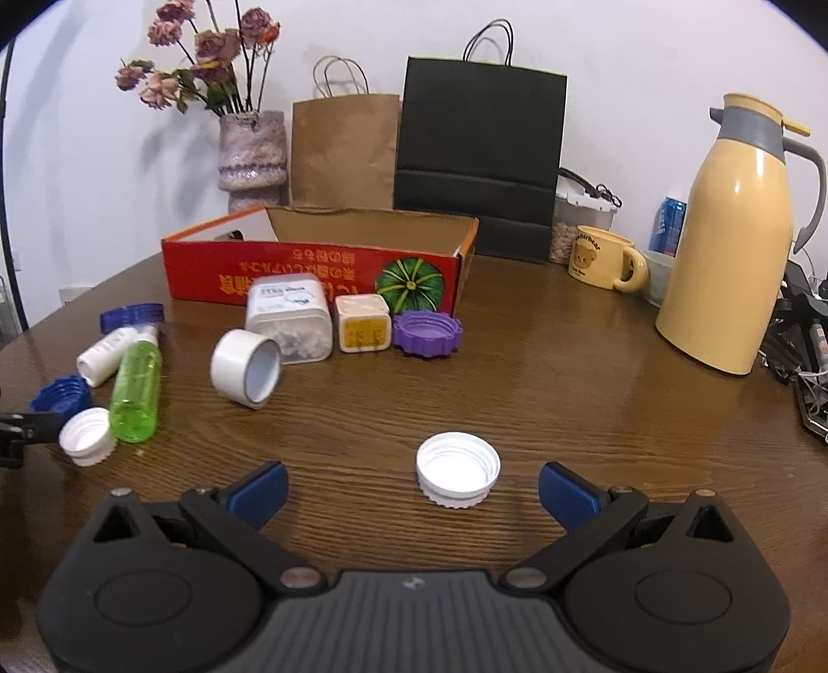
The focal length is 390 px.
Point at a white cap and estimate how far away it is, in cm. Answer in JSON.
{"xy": [458, 468], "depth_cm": 17.9}
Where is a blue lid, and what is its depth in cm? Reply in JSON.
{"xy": [139, 314], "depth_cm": 26.6}
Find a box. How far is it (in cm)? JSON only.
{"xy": [412, 258], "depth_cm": 30.1}
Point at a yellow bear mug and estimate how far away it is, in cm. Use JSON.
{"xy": [602, 255], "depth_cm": 49.0}
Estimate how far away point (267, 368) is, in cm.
23.7
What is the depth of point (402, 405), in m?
0.245
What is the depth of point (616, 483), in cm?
19.4
